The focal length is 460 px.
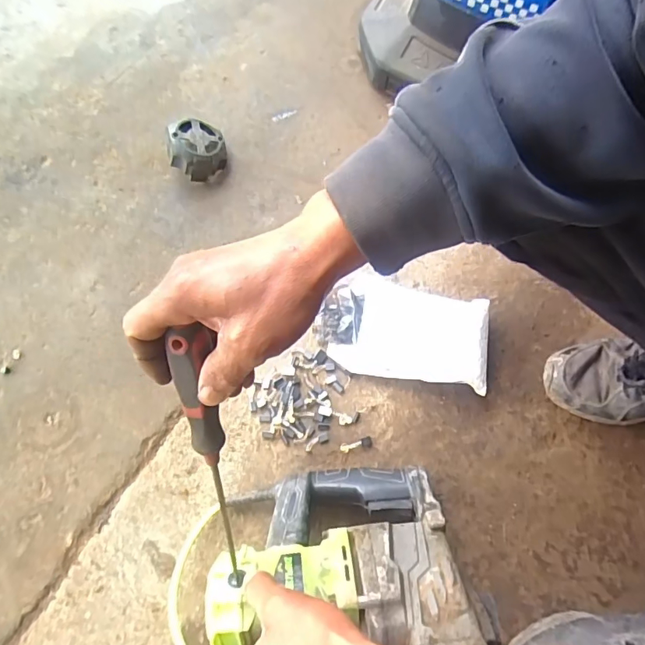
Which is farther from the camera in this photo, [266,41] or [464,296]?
[266,41]

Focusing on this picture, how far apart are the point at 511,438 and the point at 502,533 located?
0.11 metres

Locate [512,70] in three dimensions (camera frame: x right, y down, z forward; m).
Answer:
(0.105, -0.140, 0.258)

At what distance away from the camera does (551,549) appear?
1.810 ft

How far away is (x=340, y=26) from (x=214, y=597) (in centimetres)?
87.3

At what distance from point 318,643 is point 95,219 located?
2.021 feet

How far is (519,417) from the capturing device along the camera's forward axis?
23.66 inches

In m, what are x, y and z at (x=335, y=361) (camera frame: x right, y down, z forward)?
(0.017, 0.052, 0.616)

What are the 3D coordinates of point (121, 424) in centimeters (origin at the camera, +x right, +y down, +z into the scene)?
(-25.3, 12.9, 58.4)

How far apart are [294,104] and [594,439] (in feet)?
2.17

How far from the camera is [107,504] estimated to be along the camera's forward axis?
1.861 feet

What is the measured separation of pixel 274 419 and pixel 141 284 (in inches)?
10.67

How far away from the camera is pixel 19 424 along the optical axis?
1.939 ft

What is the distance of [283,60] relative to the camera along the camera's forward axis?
0.79m

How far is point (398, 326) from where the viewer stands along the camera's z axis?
1.966ft

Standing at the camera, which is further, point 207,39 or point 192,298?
point 207,39

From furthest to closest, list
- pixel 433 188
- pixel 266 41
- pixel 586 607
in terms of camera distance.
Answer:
1. pixel 266 41
2. pixel 586 607
3. pixel 433 188

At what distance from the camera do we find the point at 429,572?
0.43 m

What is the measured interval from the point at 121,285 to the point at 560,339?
0.61 meters

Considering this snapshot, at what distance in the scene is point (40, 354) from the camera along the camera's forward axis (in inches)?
24.31

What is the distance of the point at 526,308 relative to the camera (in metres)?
0.65

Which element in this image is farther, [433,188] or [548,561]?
[548,561]

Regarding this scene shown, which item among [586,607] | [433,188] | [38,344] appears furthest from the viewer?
[38,344]
